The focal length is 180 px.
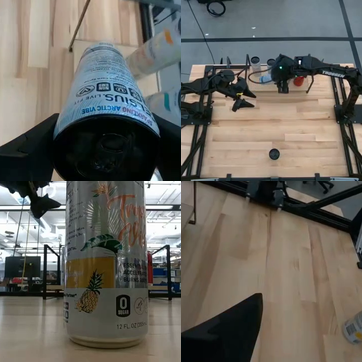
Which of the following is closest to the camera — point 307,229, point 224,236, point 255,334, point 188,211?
point 255,334

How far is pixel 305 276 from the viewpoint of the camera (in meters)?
0.478

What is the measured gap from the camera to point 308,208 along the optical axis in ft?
2.079

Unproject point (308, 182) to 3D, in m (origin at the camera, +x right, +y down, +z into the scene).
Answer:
(0.664, -1.582, 3.119)

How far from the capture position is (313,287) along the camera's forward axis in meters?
0.463

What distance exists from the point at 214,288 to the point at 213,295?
0.015 meters

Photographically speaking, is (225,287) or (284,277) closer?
(225,287)

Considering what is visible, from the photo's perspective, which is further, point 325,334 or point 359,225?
point 359,225

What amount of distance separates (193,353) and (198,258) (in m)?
0.400

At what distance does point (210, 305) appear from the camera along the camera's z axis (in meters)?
0.361

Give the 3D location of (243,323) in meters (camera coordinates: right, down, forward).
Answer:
(-0.011, 0.021, 0.075)

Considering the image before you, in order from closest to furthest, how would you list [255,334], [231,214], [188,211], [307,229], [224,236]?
1. [255,334]
2. [188,211]
3. [224,236]
4. [231,214]
5. [307,229]

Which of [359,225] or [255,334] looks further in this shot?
[359,225]

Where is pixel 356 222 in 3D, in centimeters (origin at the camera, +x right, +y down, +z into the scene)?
(33.1, -19.4, 66.2)

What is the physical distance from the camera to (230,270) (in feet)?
1.391

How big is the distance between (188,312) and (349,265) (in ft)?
1.550

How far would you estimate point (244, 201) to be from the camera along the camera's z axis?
0.605 meters

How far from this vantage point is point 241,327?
0.074 m

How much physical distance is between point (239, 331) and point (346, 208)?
3146 millimetres

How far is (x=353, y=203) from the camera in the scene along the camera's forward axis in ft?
9.890

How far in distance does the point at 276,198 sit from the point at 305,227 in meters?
0.139

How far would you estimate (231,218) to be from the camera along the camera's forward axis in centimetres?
53.2

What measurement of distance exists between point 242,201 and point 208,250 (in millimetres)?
241
